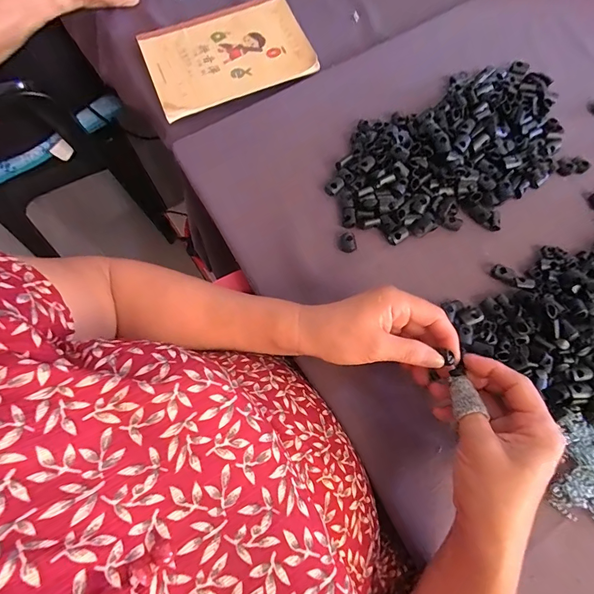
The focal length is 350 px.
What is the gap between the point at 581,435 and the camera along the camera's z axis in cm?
31.3

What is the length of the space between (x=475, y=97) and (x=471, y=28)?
0.12m

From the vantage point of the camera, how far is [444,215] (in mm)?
392

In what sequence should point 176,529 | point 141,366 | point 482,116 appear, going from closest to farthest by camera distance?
point 176,529
point 141,366
point 482,116

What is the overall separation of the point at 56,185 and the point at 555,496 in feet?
3.10

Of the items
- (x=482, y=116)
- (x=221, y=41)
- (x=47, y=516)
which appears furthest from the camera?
(x=221, y=41)

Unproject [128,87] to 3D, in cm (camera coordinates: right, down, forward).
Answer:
(-25.1, -30.7, 54.6)

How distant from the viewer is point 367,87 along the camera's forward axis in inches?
18.03

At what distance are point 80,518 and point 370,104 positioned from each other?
0.48m

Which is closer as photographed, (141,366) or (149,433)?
(149,433)

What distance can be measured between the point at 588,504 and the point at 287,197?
41.5cm

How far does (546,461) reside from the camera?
23.4 centimetres

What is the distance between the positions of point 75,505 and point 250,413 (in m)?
0.10

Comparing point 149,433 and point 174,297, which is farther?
point 174,297

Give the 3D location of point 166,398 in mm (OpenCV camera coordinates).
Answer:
(-72, 57, 186)

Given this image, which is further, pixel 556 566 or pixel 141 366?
pixel 556 566

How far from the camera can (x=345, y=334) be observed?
281mm

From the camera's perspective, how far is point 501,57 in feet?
1.56

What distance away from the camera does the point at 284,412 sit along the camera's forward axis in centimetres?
28.1

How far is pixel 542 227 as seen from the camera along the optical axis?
0.40 metres

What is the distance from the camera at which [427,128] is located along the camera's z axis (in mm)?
422

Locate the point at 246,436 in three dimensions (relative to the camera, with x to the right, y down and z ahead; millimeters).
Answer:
(-30, 83, 200)

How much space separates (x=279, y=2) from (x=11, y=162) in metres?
0.56
